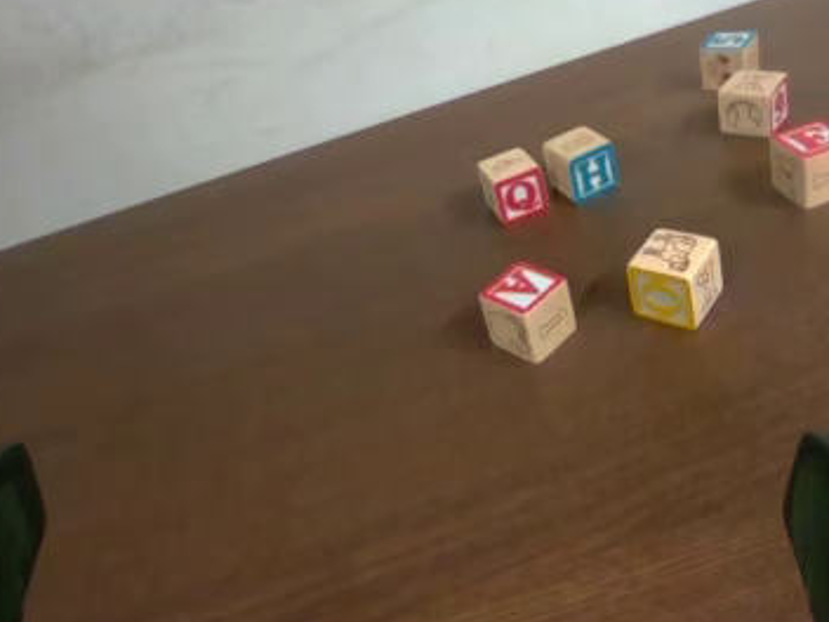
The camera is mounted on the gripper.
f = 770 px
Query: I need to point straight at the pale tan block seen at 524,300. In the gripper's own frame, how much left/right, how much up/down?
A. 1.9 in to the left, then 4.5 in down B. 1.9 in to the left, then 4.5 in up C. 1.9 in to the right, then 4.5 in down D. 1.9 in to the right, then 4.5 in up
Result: C
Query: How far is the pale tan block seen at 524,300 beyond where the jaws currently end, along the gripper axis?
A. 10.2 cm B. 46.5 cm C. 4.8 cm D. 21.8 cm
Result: D
